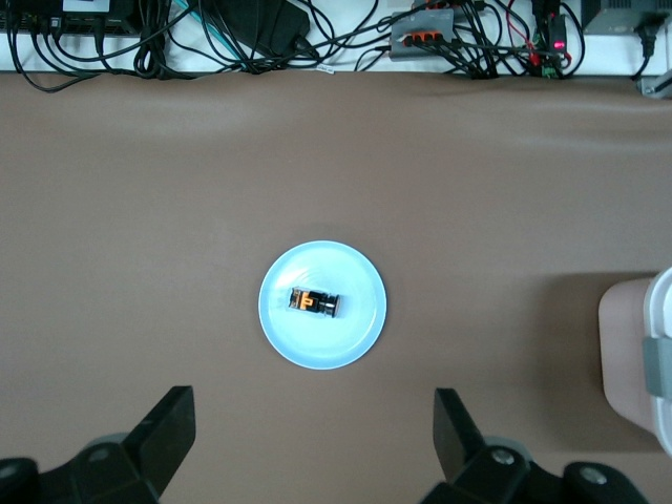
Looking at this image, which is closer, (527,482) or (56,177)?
(527,482)

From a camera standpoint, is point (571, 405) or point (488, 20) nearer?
point (571, 405)

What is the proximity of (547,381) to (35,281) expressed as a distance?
78.5 centimetres

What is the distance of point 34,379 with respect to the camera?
60.4 cm

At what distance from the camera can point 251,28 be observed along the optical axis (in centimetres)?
63.0

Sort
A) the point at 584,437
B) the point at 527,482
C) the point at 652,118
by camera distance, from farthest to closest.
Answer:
the point at 652,118
the point at 584,437
the point at 527,482

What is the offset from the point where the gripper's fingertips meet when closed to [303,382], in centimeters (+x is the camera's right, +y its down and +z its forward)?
(-4.2, 12.3, 43.4)

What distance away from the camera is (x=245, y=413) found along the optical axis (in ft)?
1.952

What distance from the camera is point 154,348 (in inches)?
23.87

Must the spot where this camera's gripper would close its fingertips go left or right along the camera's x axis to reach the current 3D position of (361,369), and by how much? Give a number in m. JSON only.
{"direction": "right", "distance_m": 0.043}

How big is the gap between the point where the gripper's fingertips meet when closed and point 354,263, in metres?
0.443

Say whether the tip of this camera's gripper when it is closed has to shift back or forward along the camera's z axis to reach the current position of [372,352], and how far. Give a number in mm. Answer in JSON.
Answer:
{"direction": "forward", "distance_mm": 436}

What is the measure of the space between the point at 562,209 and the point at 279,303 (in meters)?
0.450

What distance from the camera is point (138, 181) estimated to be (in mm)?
632

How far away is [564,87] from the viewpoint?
0.634m

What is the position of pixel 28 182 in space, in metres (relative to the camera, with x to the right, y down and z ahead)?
(-0.488, -0.117, 0.634)

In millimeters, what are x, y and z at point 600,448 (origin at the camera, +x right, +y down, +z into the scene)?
(375, 277, 580)

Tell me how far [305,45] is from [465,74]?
257 millimetres

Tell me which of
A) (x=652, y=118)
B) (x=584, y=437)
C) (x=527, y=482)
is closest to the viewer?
(x=527, y=482)

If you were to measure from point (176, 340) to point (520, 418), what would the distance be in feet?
1.699

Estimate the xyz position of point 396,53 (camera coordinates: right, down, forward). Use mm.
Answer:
(88, -315, 626)

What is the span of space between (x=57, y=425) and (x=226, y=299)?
1.016 feet

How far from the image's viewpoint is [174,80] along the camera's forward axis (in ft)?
2.123

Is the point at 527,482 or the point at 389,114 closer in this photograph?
the point at 527,482

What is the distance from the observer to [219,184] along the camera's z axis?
2.063 feet

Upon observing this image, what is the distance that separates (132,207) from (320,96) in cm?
34.1

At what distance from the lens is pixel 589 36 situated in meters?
0.644
